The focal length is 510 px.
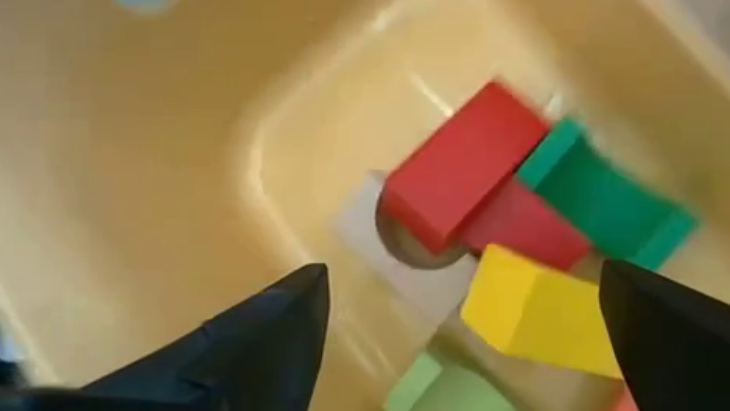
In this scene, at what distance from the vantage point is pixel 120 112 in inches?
7.17

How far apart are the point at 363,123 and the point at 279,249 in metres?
0.07

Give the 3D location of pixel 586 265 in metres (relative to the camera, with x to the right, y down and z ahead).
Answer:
(0.089, 0.024, 0.194)

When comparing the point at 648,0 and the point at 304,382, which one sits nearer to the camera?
the point at 304,382

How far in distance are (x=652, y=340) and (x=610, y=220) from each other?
0.11 m

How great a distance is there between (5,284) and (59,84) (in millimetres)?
61

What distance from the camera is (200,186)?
22.3 centimetres

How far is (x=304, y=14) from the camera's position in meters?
0.21

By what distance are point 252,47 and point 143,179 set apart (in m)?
0.07

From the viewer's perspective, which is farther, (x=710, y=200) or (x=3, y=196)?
(x=710, y=200)

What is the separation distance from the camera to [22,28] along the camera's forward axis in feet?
0.47

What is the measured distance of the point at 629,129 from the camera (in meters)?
0.19

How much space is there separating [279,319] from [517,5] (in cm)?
17.3

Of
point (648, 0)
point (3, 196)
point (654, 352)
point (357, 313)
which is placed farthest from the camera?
point (357, 313)

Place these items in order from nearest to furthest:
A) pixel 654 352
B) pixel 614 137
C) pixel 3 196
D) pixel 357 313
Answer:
pixel 654 352
pixel 3 196
pixel 614 137
pixel 357 313

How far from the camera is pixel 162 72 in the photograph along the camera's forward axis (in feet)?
0.61

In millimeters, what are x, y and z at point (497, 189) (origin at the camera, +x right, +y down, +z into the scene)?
(48, -6, 179)

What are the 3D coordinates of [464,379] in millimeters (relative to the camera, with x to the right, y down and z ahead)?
(40, 69, 196)

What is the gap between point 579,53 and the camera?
185 millimetres

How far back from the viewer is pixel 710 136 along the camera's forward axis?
14.5cm

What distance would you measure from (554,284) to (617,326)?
0.06m

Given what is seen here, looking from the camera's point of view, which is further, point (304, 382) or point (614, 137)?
point (614, 137)

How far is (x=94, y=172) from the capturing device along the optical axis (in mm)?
176
